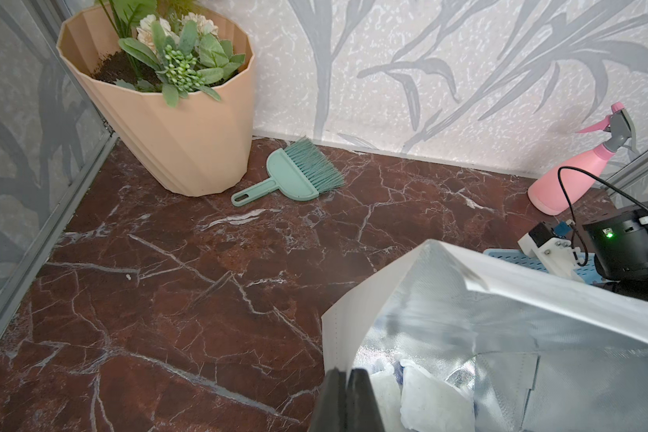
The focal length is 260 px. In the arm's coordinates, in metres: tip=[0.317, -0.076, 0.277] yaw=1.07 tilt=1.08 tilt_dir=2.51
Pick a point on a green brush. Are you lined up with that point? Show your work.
Green brush: pixel (302, 172)
Going straight down, the gripper lands at: (297, 413)
Gap right in the image ≈ -0.025 m
Gap up in the image ≈ 0.352 m
Image right, in the arm's axes = (cos(yaw), sin(yaw)) = (cos(1.07), sin(1.07)) = (0.480, 0.877)
Image up, in the arm's axes = (-sin(yaw), cos(yaw)) = (-0.877, 0.480)
Move = gap right × image right + gap up × image up = -0.025 × (0.480, 0.877) + 0.352 × (-0.877, 0.480) = (-0.321, 0.147) m
Goal = tip + move = (0.317, -0.076) + (-0.321, 0.147) = (-0.004, 0.071) m
Length of the move = √((-0.321)² + 0.147²) = 0.353 m
Lined up (within 0.02 m)? 0.353 ≥ 0.02, so no
